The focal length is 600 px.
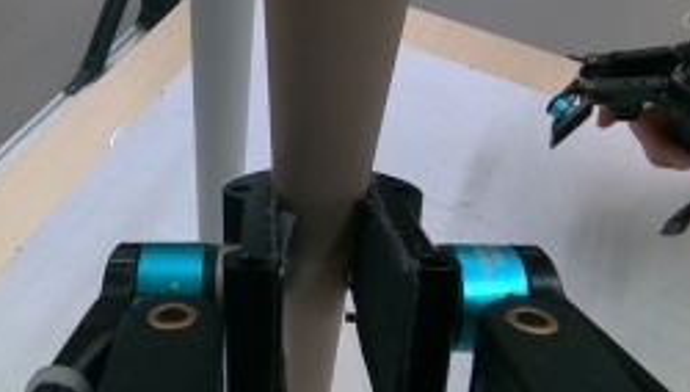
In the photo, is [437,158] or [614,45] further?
[614,45]

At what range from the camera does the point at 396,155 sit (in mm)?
548

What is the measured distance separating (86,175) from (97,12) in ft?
4.234

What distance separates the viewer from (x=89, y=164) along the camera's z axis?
0.485 meters

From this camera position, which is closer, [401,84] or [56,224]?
[56,224]

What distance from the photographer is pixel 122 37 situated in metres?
1.497

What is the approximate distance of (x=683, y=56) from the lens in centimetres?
43.5

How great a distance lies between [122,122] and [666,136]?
17.52 inches

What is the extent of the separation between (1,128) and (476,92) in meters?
1.111

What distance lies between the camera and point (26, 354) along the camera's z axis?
371 millimetres

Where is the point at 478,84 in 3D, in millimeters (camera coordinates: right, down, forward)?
(133, -114, 634)

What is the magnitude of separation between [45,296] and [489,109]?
0.439 meters

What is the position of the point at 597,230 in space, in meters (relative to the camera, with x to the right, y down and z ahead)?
(0.209, 0.029, 0.536)

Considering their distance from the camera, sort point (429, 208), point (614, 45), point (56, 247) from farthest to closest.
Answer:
1. point (614, 45)
2. point (429, 208)
3. point (56, 247)

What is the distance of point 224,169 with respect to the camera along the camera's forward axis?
0.214m

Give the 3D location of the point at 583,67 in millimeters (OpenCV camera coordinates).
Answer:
(170, -93, 460)

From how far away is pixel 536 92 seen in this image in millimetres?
641

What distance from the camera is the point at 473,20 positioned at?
5.608 ft

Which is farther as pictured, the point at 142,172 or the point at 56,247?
the point at 142,172

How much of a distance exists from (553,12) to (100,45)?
1257mm

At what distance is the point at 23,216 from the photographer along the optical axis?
440mm

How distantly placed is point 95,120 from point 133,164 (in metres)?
0.075

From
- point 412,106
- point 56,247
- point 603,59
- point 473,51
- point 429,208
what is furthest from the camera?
point 473,51
